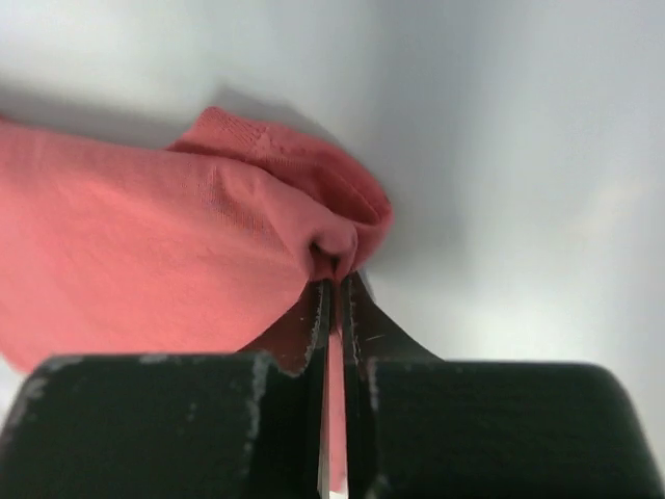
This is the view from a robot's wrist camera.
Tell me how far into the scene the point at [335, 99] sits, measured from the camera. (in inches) ~5.6 inches
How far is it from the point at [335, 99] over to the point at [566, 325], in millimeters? ~125 millimeters
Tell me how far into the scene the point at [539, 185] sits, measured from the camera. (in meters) ~0.136 meters
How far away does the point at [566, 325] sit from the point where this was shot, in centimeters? ~16.0 centimeters
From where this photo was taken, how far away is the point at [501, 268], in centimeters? ~15.5 centimeters
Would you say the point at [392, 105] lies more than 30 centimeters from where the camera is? No
